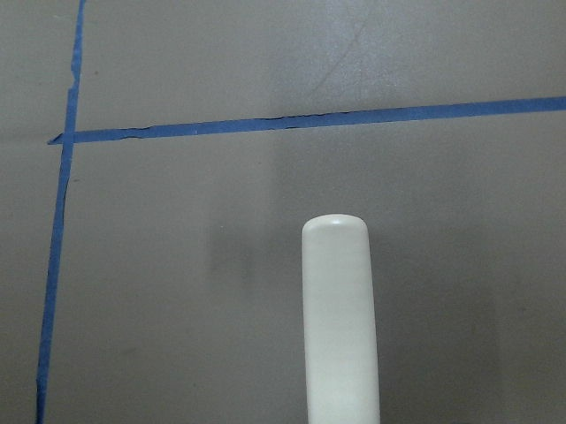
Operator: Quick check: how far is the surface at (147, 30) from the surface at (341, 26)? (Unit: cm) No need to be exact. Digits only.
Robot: 17
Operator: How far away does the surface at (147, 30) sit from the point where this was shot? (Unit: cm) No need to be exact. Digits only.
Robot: 35
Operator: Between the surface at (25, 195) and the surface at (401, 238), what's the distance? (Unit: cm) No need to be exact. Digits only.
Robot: 31
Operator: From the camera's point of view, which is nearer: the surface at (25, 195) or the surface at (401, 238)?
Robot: surface at (401, 238)
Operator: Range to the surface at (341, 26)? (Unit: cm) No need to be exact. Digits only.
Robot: 32
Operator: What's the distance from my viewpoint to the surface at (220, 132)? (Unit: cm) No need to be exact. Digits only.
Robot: 32
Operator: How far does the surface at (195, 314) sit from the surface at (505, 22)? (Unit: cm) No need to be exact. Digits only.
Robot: 31
